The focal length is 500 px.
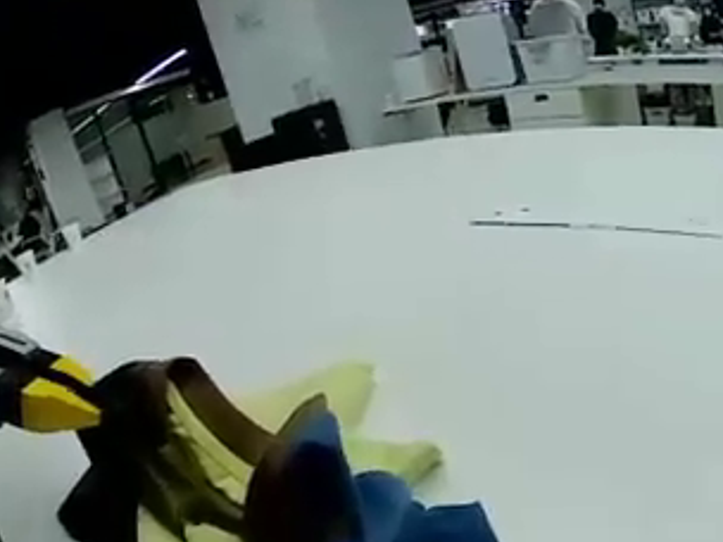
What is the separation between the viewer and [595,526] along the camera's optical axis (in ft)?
0.599

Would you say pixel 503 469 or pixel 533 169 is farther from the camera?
pixel 533 169

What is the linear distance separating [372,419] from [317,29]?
283.6cm

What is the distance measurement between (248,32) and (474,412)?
3.261 m

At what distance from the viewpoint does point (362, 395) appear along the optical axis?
1.054 ft

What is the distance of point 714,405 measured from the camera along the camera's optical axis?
0.726ft

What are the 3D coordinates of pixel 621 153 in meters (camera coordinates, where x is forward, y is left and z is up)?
(0.750, -0.435, 0.209)

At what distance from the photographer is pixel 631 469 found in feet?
0.672

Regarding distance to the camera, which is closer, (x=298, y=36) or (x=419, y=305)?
(x=419, y=305)

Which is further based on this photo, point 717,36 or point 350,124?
point 717,36

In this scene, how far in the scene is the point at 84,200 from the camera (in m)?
5.681

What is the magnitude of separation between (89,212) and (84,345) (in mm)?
6061

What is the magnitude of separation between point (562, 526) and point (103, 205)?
665.7cm

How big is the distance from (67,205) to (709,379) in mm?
6613

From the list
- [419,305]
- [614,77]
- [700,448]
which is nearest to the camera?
[700,448]

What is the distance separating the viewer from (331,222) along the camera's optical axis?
2.514ft

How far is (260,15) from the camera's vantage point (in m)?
2.864

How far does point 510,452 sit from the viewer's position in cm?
24.2

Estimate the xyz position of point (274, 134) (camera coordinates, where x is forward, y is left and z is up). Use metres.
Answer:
(2.972, 0.520, 0.847)

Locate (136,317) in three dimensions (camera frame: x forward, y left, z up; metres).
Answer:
(0.618, 0.298, -0.056)

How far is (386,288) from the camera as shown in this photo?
0.481 m

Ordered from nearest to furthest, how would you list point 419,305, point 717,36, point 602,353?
1. point 602,353
2. point 419,305
3. point 717,36

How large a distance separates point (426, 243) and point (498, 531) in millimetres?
400
